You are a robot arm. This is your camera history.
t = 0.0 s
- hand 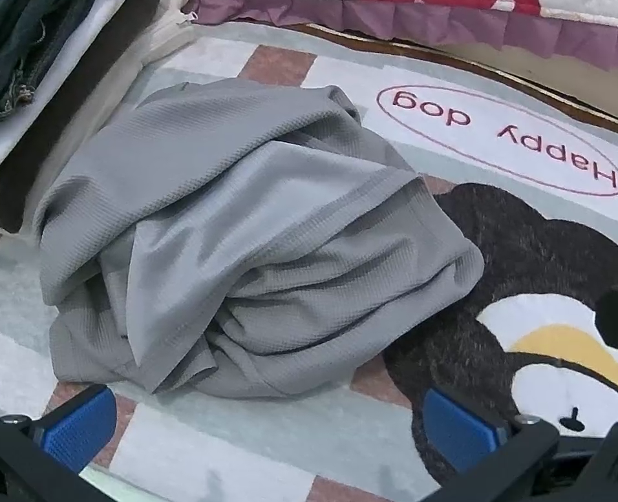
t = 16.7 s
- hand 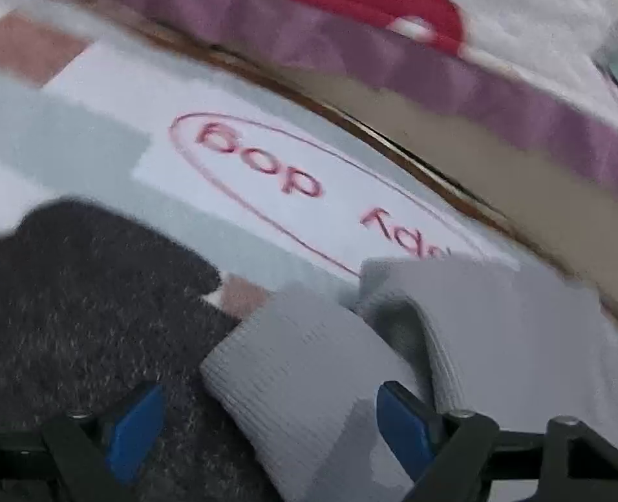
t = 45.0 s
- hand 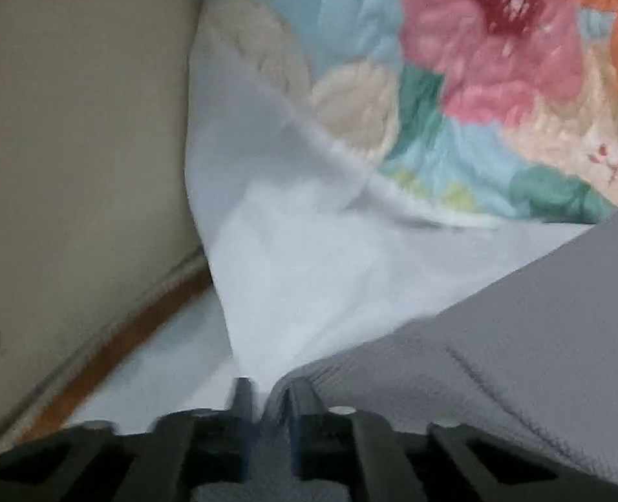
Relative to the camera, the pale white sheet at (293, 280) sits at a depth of 0.189 m.
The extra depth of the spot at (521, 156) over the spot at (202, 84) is 0.062 m.
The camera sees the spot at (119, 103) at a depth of 0.165 m.
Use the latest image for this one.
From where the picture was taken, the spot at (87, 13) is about 0.138 m away.
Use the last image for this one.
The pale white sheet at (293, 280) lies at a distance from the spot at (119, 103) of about 0.096 m.
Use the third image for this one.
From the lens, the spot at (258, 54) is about 0.163 m away.
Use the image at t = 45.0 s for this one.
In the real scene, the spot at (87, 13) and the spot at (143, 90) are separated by 0.040 m, point to point.
